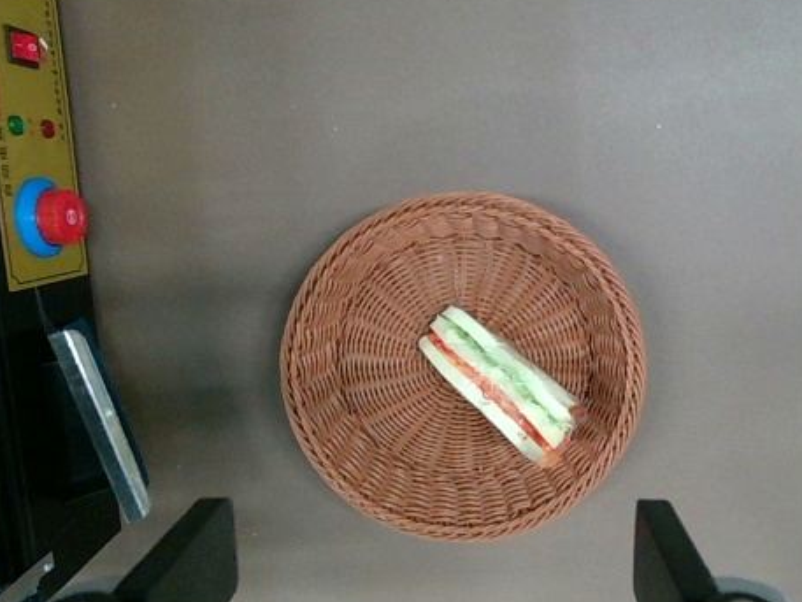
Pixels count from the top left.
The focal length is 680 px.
In the pointing direction, the distance still to close between the jaws and the sandwich is thirty-four centimetres.
Seen from the wrist camera, the sandwich is offset from the fingertips by two centimetres to the right.
